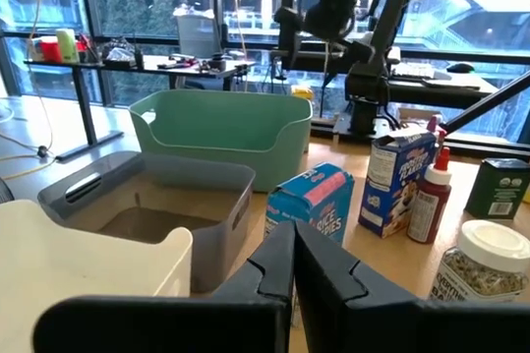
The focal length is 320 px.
If the robot shifts sideways to the camera's right, does it go toward or away from the blue cereal box at (403, 150)?
=> Toward
Does a rightward nudge carry the white-capped seasoning jar toward the centre or away from the centre of the image?
=> Away from the centre
